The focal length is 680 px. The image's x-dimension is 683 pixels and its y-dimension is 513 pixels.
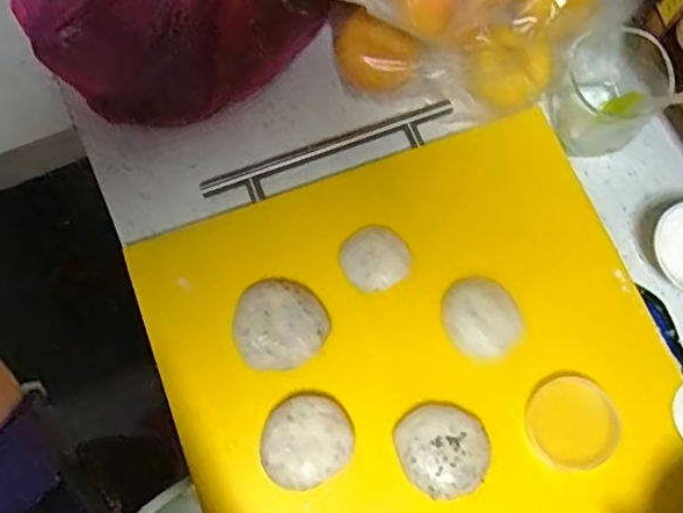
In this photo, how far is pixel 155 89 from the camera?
532mm

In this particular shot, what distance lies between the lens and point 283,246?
1.564 feet

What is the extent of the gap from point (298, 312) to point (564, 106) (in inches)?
10.26

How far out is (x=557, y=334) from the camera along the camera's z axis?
460mm

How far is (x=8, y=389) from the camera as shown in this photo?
0.321m

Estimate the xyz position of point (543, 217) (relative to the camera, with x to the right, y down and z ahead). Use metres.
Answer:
(0.145, -0.028, 0.486)

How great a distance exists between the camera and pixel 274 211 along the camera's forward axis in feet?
1.604

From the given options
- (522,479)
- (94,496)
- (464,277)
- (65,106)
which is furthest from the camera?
(65,106)

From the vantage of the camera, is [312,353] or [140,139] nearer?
[312,353]

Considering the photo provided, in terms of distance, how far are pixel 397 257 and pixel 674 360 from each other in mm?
203

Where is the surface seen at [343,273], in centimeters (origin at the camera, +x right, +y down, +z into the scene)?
(0.2, 1.2, 46.8)

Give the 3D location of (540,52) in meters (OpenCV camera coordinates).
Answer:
(0.145, -0.148, 0.491)

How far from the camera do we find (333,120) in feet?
1.761

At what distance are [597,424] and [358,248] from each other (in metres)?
0.194

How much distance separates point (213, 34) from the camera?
1.662ft

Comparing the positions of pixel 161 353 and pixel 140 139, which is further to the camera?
pixel 140 139

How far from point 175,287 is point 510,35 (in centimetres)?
29.0

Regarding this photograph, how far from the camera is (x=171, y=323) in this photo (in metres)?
0.461

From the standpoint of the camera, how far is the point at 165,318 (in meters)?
0.462

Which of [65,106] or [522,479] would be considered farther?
[65,106]

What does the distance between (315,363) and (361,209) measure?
115 millimetres

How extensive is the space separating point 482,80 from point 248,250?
0.700ft

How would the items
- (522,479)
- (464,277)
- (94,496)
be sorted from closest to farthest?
(94,496)
(522,479)
(464,277)
